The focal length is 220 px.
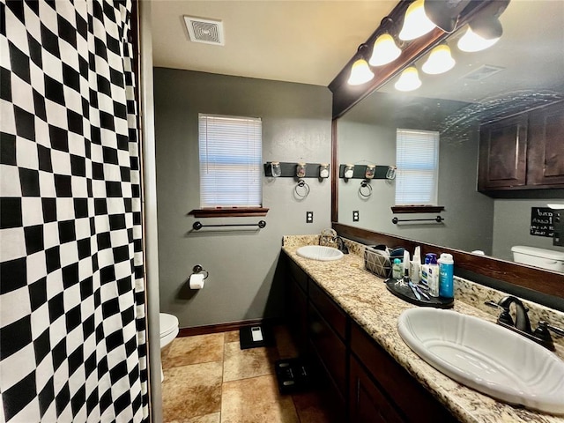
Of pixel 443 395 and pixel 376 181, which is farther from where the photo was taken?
pixel 376 181

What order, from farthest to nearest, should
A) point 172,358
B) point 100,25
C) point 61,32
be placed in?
point 172,358 > point 100,25 > point 61,32

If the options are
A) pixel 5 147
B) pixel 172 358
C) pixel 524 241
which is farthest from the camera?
pixel 172 358

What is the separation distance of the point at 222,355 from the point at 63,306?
1.69 m

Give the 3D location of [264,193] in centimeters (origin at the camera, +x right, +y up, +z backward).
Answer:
(-17, 18, -223)

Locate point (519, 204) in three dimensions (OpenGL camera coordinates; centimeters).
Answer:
(100, 3, -93)

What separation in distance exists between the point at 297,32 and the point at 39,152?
5.61ft

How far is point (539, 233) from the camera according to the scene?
2.81 feet

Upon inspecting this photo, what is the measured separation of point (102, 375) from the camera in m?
0.64

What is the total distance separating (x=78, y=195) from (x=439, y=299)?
1399 mm

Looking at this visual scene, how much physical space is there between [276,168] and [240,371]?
5.68 ft

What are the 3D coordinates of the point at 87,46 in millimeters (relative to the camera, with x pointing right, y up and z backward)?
(-513, 436, -582)

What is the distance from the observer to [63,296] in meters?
0.51

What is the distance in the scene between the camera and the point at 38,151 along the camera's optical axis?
447 mm

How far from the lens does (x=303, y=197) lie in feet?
7.63

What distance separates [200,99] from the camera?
207 cm

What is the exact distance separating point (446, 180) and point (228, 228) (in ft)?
5.83

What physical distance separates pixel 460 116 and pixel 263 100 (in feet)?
5.36

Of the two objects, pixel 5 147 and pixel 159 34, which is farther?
pixel 159 34

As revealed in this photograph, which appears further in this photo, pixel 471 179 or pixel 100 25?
pixel 471 179

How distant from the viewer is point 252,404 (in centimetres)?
141

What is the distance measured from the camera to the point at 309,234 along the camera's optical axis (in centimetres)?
237

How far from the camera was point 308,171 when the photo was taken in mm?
2295
